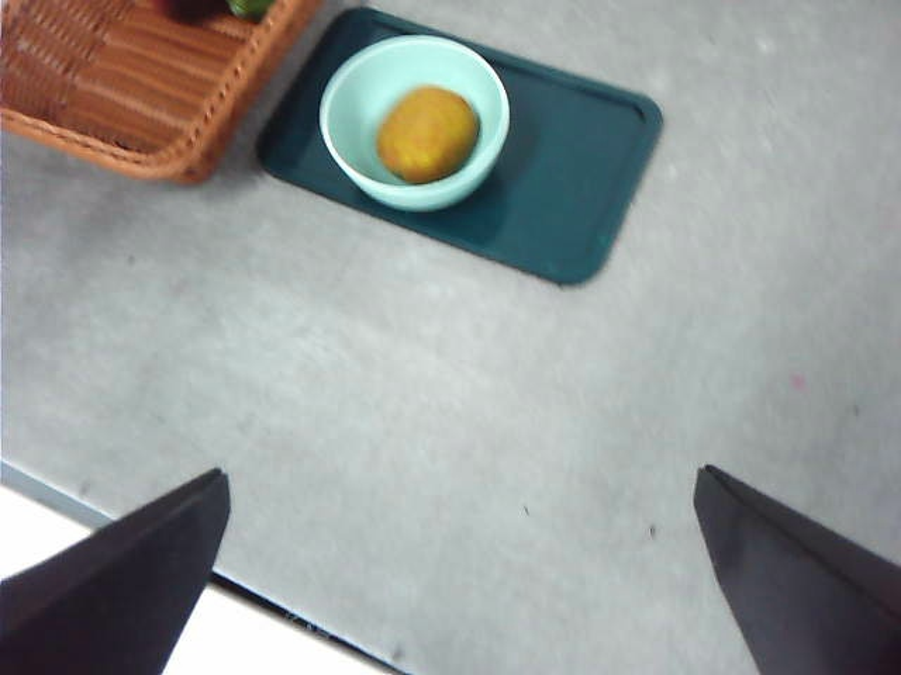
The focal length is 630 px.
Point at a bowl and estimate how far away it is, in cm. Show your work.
Pixel: (352, 118)
Edge pixels: (354, 56), (481, 183)
Size in pixels = √((481 - 354)² + (183 - 56)²) = 180 px
Actual size ≈ 12.2 cm
Depth = focal length × actual size / size in pixels = 630 × 12.2 / 180 = 42.7 cm
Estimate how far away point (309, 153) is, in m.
0.466
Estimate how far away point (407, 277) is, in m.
0.435
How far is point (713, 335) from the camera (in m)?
0.412
